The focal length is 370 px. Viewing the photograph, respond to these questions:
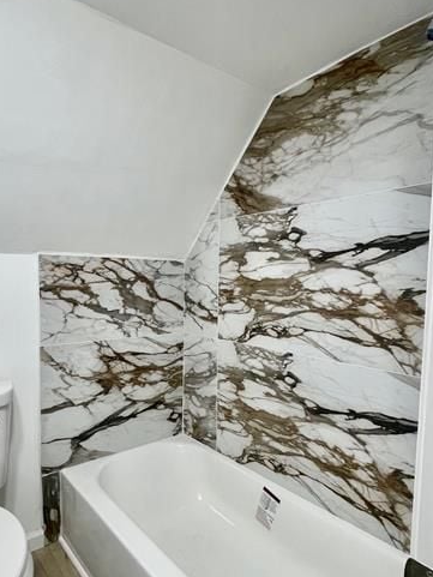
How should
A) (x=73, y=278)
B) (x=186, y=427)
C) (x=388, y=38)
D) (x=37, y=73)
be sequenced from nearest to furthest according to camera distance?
(x=37, y=73), (x=388, y=38), (x=73, y=278), (x=186, y=427)

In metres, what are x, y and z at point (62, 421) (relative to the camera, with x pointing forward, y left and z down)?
(1.74, 0.78, 0.68)

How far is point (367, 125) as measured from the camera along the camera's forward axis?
1466 millimetres

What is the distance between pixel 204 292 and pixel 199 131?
2.69 feet

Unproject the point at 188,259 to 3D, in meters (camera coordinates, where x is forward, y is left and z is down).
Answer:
(2.18, 0.18, -0.16)

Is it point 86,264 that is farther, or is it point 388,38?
point 86,264

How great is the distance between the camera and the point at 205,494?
1.96m

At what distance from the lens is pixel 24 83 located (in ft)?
3.85

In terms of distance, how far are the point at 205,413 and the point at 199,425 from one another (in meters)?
0.11

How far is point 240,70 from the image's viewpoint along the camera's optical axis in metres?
1.53

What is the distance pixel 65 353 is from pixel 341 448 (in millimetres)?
1300

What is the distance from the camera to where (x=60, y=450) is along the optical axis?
174 centimetres

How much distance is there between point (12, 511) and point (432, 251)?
1.99 m

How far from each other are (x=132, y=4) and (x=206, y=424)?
188cm

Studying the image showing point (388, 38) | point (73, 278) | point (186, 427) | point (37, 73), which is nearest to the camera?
point (37, 73)

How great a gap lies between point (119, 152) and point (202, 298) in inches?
35.4

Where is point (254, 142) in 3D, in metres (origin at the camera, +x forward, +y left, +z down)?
(1.83, -0.16, -0.68)

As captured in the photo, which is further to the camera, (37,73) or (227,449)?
(227,449)

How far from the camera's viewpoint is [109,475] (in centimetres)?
176

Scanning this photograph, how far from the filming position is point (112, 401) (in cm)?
192

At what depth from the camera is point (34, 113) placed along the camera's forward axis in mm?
1249

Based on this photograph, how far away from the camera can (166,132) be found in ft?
5.13

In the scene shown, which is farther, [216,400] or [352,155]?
[216,400]
